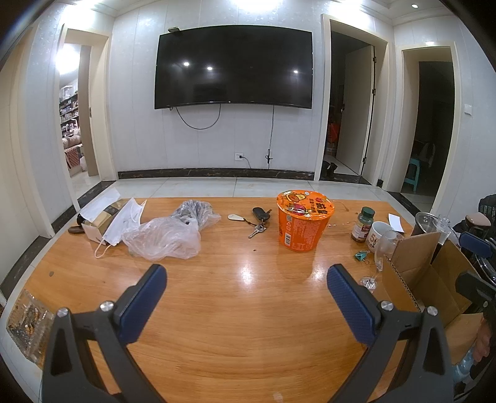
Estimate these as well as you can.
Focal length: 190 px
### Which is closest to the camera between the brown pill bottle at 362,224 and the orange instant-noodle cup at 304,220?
Pretty sure it's the orange instant-noodle cup.

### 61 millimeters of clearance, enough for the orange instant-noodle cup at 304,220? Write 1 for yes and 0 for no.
0

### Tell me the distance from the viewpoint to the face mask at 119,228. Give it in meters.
Maybe 0.449 meters.

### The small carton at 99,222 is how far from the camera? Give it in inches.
The camera is 15.9 inches from the small carton at 99,222.

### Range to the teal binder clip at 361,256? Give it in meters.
It's 0.404 meters away.

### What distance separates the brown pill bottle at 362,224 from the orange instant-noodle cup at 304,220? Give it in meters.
roughly 0.200 meters

